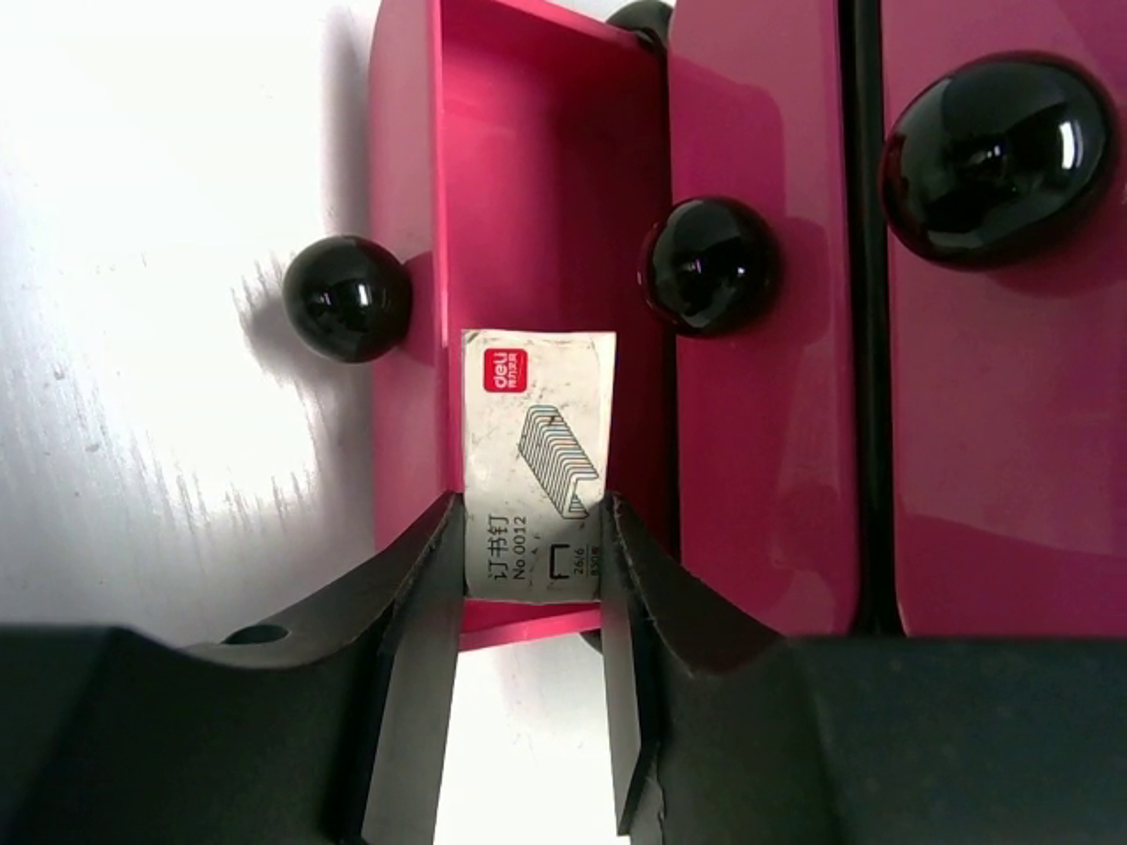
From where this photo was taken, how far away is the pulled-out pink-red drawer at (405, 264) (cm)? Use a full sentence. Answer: The depth of the pulled-out pink-red drawer at (405, 264) is 16.7cm.
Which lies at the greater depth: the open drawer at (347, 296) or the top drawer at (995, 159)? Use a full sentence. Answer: Ranking the open drawer at (347, 296) and the top drawer at (995, 159) by depth, the farther comes out as the open drawer.
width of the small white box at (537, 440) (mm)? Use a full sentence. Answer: A gripper closing on the small white box at (537, 440) needs an opening of about 28mm.
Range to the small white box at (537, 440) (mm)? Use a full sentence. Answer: From the lens, the small white box at (537, 440) is about 135mm away.
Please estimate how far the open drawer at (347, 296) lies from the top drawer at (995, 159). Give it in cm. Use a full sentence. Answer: Taking depth into account, the open drawer at (347, 296) and the top drawer at (995, 159) are 12.4cm apart.
